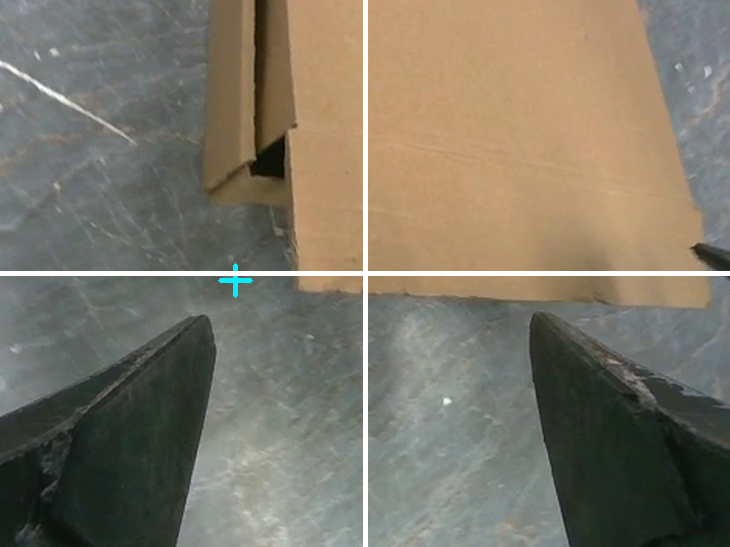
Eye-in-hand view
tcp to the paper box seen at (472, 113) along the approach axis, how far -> 13.5 cm.
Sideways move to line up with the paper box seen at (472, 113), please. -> Right 4.7 cm.
